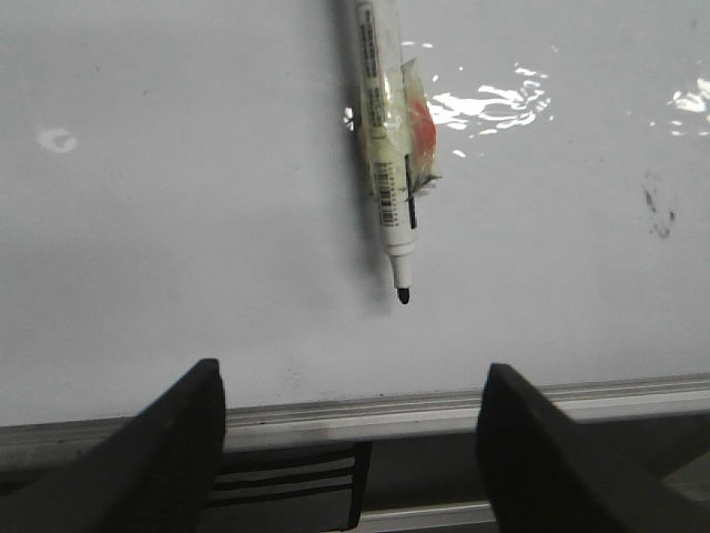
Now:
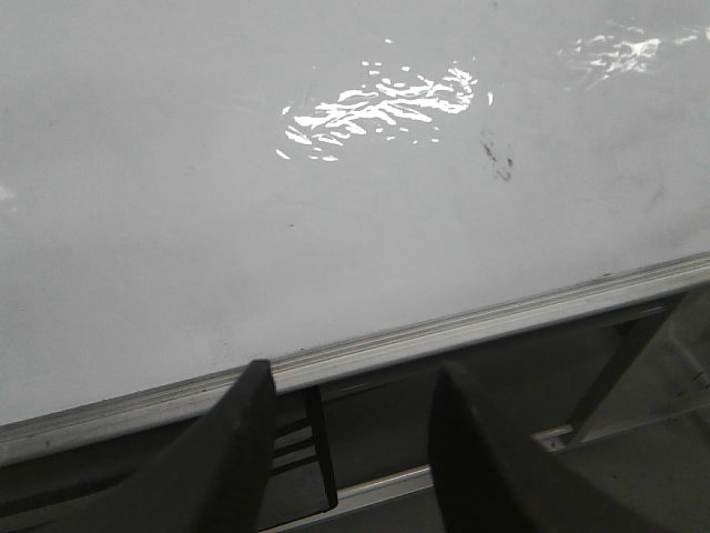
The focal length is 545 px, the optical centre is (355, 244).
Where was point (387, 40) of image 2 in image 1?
[554, 48]
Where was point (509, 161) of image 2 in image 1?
[671, 215]
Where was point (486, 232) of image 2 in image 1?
[623, 294]
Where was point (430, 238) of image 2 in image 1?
[555, 291]
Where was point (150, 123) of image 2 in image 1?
[256, 108]
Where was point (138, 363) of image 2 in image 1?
hidden
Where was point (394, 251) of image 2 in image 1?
[509, 299]
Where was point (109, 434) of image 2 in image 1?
hidden
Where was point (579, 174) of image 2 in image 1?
out of view
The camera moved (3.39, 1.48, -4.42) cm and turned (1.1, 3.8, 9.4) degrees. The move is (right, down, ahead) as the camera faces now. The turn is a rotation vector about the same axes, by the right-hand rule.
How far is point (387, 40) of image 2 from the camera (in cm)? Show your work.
Match in image 1: (554, 48)
Lens distortion: small
Without the rotation = (554, 48) rotated by (-1.1, -3.8, -9.4) degrees = (480, 37)
Disparity in x = 480 - 387 = 93 px
Pixels from centre = 480 - 355 = 125 px
Depth = (focal length * move right - pixels from centre * move ahead) / disparity = (545 * 3.39 - 125 * (-4.42)) / 93 = (1847.55 - (-552.5)) / 93 = 2400.05 / 93 = 25.8 cm
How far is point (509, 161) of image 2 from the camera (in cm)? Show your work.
Match in image 1: (671, 215)
Lens distortion: small
Without the rotation = (671, 215) rotated by (-1.1, -3.8, -9.4) degrees = (616, 180)
Disparity in x = 616 - 509 = 107 px
Pixels from centre = 616 - 355 = 261 px
Depth = (focal length * move right - pixels from centre * move ahead) / disparity = (545 * 3.39 - 261 * (-4.42)) / 107 = (1847.55 - (-1153.62)) / 107 = 3001.17 / 107 = 28.0 cm
